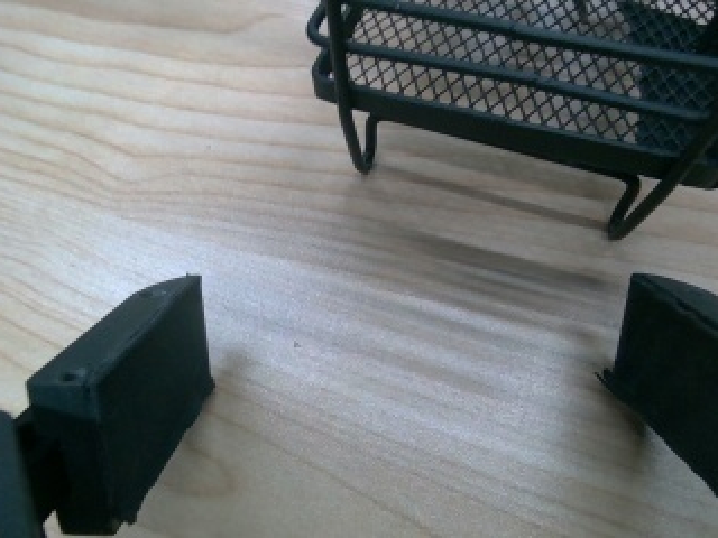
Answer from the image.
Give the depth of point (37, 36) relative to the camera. Point (37, 36) sits about 15.9 cm away.
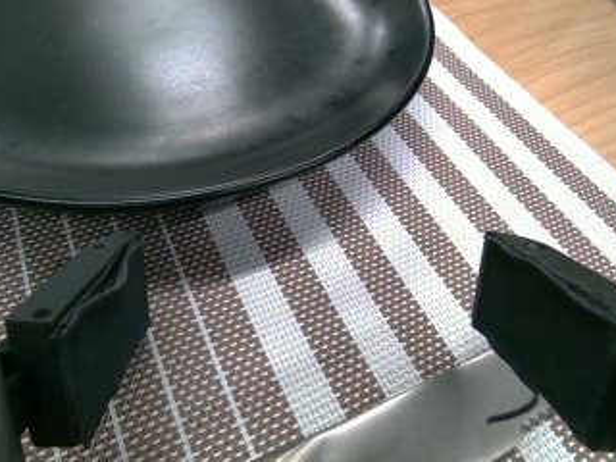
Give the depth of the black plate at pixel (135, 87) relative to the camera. The black plate at pixel (135, 87) sits about 14.2 cm away.
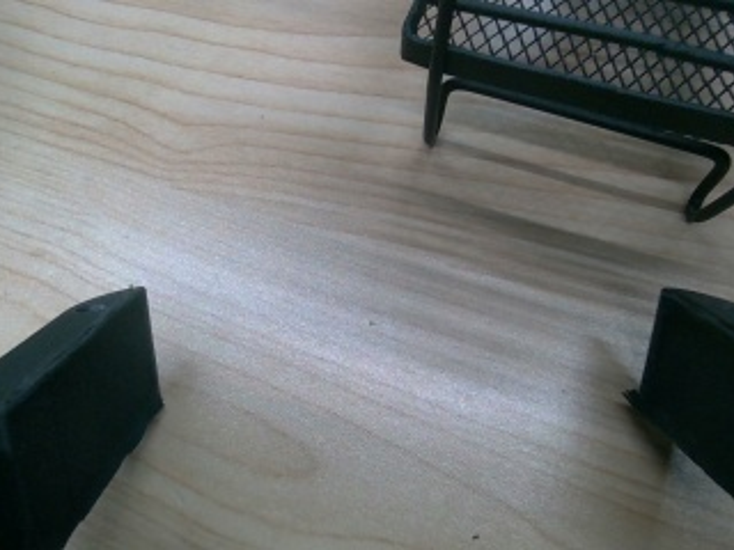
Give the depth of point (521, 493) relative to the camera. Point (521, 493) sits about 8.8 cm away.
